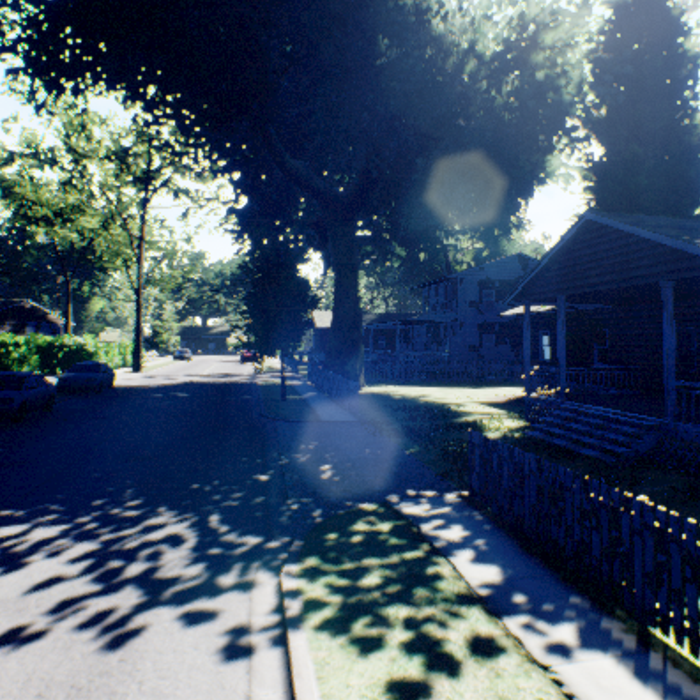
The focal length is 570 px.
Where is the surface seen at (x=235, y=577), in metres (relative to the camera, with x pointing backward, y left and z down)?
(-7.51, 1.35, 2.77)

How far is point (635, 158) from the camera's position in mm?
23005

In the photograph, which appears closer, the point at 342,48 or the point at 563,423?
the point at 563,423

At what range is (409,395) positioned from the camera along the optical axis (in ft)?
102

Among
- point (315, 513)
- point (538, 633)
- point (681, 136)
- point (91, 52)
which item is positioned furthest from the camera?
point (91, 52)

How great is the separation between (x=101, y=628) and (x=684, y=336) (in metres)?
22.3

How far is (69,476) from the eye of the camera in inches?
515

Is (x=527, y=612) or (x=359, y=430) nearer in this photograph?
(x=527, y=612)

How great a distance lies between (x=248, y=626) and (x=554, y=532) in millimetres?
4020

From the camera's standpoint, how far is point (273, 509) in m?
10.2

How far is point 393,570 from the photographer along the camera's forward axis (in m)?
7.28

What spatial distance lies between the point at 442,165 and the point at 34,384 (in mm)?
20420

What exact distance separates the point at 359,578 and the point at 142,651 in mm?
2379

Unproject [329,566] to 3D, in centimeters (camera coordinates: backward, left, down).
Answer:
(-747, 20, 269)

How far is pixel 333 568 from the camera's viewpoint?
7.41 meters

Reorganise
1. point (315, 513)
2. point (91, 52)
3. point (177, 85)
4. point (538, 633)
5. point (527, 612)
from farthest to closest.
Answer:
point (177, 85)
point (91, 52)
point (315, 513)
point (527, 612)
point (538, 633)

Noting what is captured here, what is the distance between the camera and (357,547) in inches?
319

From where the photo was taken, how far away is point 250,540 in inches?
346

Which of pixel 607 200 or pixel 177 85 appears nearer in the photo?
pixel 607 200

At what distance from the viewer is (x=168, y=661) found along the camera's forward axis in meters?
5.69

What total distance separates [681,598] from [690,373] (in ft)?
52.4

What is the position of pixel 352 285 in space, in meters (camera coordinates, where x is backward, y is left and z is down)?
(-35.36, -0.32, -4.15)

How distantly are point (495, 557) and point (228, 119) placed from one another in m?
23.3
